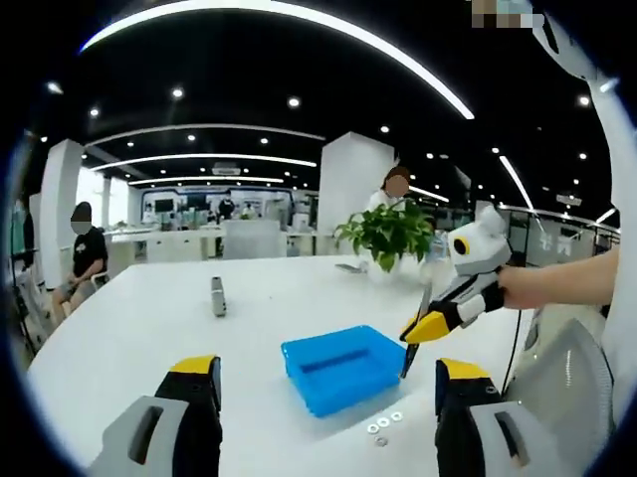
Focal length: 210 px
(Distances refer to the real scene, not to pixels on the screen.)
Operator: I'm wondering how far the spot at pixel (499, 227) is from the spot at pixel (476, 359). Use a full sentence.
Robot: The real-world distance between the spot at pixel (476, 359) and the spot at pixel (499, 227) is approximately 29 centimeters.
Operator: In terms of distance to the camera, which is greater: the spot at pixel (192, 162) or the spot at pixel (184, 236)? Use a full sentence.
Robot: Between the spot at pixel (192, 162) and the spot at pixel (184, 236), the greater distance from the camera belongs to the spot at pixel (192, 162).
Operator: Checking: how far is the spot at pixel (313, 249) from the spot at pixel (374, 154)? Use a full sentence.
Robot: Measured in 3D, the distance from the spot at pixel (313, 249) to the spot at pixel (374, 154) is 203 centimeters.
